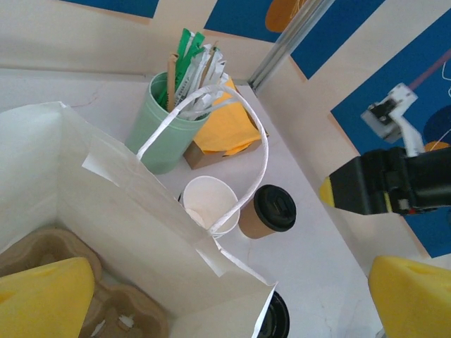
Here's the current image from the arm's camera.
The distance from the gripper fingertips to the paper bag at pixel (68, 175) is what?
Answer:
233mm
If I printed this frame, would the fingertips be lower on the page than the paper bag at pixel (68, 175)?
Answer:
yes
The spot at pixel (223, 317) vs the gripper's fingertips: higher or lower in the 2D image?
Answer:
lower
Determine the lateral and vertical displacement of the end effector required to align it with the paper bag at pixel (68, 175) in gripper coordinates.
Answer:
left 155mm / down 49mm
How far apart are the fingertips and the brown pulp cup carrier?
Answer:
350mm
